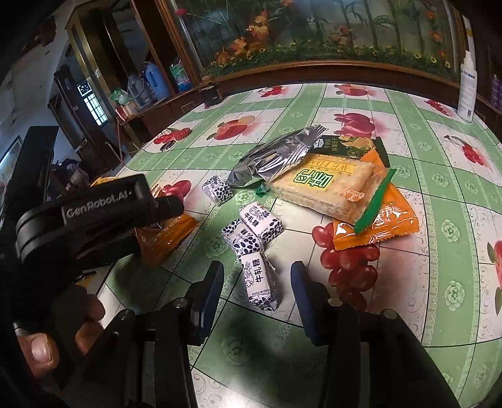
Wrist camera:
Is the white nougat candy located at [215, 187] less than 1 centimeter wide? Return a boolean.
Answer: false
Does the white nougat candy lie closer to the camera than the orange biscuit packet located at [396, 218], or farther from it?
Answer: farther
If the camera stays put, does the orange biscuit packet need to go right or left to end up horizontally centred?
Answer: left
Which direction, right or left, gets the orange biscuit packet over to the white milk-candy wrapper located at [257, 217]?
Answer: left
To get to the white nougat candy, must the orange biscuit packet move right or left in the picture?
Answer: left
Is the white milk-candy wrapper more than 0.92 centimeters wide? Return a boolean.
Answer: true
